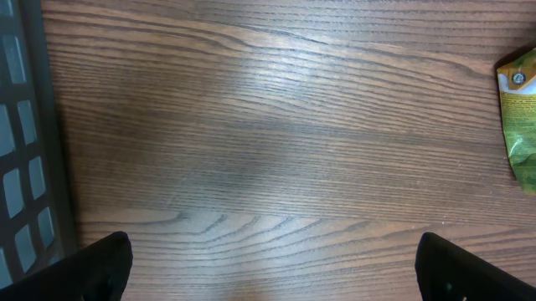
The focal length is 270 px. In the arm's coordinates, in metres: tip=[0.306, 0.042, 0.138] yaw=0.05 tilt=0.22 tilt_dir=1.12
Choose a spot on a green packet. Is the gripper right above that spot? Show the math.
Green packet: at (516, 73)
Spot straight below the gripper: (250, 145)
Error right in the image ≈ 0.226 m
Error up in the image ≈ 0.063 m
Image right, in the arm's axes = (cos(yaw), sin(yaw)) = (cos(0.05), sin(0.05)) = (0.999, 0.050)
Image up, in the arm's axes = (-sin(yaw), cos(yaw)) = (-0.050, 0.999)
Move = error right × image right + error up × image up = 0.226 × (0.999, 0.050) + 0.063 × (-0.050, 0.999) = (0.223, 0.074) m
Goal = tip + move = (0.306, 0.042) + (0.223, 0.074) = (0.529, 0.116) m
Distance to move = √(0.223² + 0.074²) = 0.235 m
Lined up (within 0.02 m)? 0.235 ≥ 0.02, so no
